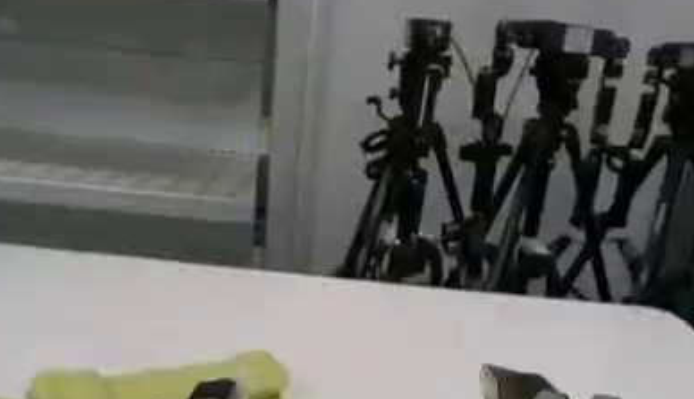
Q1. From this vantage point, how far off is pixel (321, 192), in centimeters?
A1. The camera is 157.7 centimeters from pixel (321, 192).

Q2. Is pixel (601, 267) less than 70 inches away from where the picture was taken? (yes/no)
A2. yes

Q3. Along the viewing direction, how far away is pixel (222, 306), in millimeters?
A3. About 491 millimeters from the camera.

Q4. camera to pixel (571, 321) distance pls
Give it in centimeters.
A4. Roughly 52.7 centimeters.

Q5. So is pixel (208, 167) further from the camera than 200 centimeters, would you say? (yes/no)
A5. no

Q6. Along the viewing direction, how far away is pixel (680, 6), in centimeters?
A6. About 153.1 centimeters.

